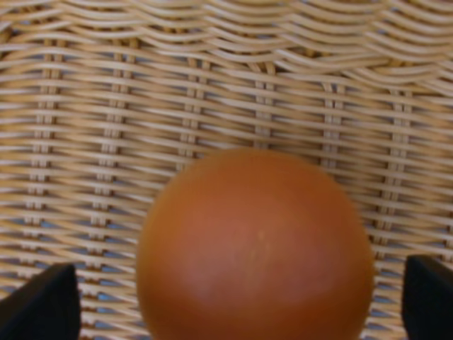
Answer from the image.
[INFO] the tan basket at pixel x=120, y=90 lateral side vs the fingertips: left
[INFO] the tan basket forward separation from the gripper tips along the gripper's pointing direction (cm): 6.1
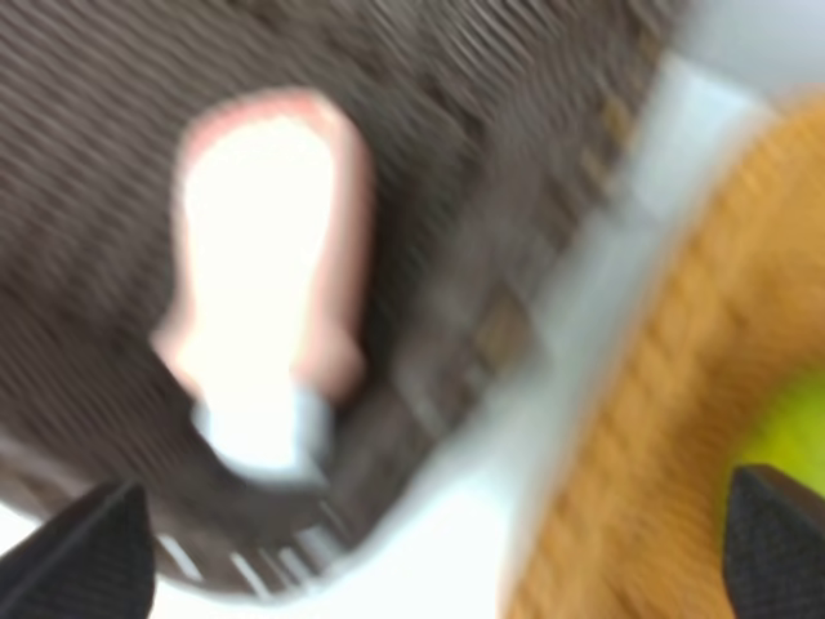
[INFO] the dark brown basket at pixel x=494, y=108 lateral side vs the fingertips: right
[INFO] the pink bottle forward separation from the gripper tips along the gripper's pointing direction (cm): 11.5
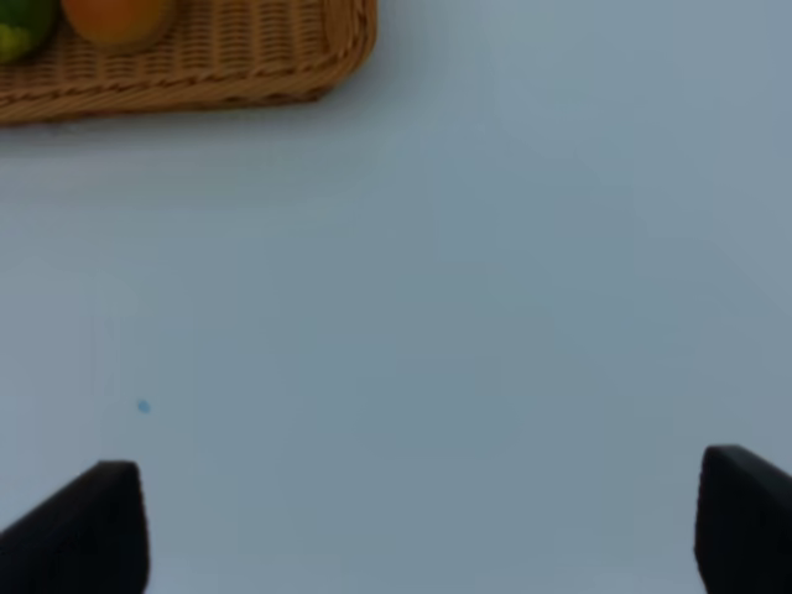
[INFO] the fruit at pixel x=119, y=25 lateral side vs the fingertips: left
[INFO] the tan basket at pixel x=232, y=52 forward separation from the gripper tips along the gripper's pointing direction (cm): 39.0
